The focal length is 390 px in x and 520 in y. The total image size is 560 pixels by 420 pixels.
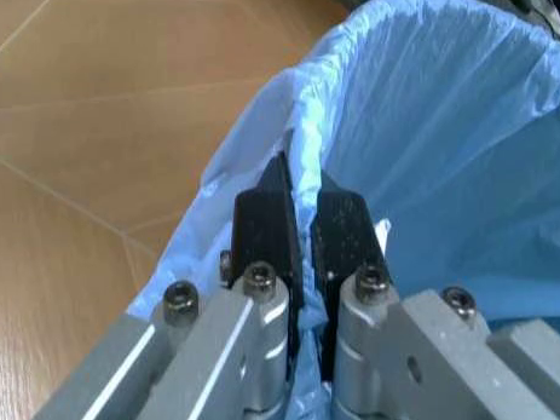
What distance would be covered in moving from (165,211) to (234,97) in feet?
0.614

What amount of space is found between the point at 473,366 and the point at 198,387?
4.7cm

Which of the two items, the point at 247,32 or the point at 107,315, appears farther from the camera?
the point at 247,32

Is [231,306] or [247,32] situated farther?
[247,32]

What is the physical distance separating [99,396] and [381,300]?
58 millimetres

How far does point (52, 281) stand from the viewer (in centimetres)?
35.7

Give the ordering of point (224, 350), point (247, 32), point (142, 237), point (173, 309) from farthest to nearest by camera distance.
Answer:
point (247, 32)
point (142, 237)
point (173, 309)
point (224, 350)

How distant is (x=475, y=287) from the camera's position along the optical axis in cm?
25.3

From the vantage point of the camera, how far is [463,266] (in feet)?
0.844

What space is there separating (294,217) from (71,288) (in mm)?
328

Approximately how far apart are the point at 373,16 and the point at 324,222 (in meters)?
0.089

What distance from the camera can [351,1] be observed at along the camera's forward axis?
0.821 metres

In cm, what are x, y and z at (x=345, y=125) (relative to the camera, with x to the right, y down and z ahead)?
(3.1, -3.1, 19.0)

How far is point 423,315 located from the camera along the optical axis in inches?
3.00

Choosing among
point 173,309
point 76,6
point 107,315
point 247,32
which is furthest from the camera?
point 247,32

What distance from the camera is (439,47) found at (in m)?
0.189

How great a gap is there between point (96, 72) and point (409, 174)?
40.3 centimetres

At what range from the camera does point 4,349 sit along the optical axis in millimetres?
320

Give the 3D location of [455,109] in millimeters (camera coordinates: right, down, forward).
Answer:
(94, -41, 212)

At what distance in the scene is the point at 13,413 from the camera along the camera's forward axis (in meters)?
0.307

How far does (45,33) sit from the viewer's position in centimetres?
45.9

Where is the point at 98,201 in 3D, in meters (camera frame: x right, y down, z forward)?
(-0.195, -0.007, 0.408)

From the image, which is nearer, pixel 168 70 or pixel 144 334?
pixel 144 334
